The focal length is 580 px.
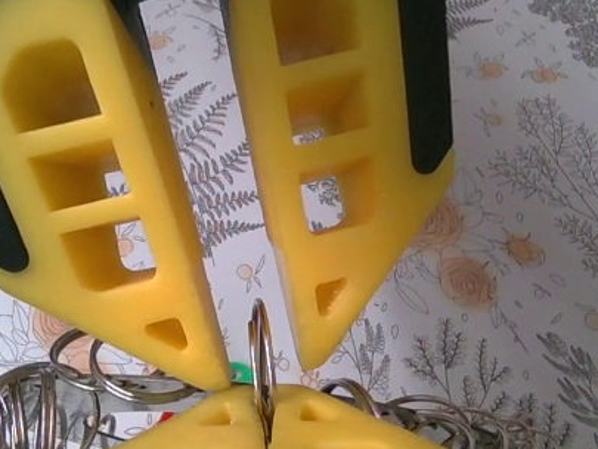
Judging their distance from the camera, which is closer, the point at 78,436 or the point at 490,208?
the point at 78,436

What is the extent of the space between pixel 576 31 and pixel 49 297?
1.405ft

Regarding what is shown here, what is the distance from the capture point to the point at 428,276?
31.0 centimetres

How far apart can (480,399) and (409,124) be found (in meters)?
0.23

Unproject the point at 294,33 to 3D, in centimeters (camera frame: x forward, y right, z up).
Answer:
(8.5, -0.1, 2.9)

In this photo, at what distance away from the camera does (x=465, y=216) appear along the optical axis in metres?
0.33

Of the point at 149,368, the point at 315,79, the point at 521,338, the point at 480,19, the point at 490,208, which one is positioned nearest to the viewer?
the point at 315,79

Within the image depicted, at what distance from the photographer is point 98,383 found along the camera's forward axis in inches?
9.80

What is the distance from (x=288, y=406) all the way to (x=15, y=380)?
0.21m

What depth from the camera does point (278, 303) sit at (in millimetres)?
297

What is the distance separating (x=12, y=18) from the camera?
0.07m

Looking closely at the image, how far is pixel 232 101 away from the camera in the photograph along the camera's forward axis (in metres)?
0.36

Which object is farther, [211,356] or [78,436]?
[78,436]

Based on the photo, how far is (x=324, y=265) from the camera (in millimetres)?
84

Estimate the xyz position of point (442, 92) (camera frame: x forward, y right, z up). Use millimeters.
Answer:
(79, 19, 18)

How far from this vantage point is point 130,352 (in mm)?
84

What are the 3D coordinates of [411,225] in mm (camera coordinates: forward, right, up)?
(84, 16, 0)

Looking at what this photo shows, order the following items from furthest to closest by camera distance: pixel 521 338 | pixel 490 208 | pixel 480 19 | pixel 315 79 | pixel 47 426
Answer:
pixel 480 19 > pixel 490 208 > pixel 521 338 > pixel 47 426 > pixel 315 79

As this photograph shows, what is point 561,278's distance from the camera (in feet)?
1.03

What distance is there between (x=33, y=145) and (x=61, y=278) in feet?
0.06

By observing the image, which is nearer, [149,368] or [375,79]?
[375,79]

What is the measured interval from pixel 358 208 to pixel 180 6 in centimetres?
35.7
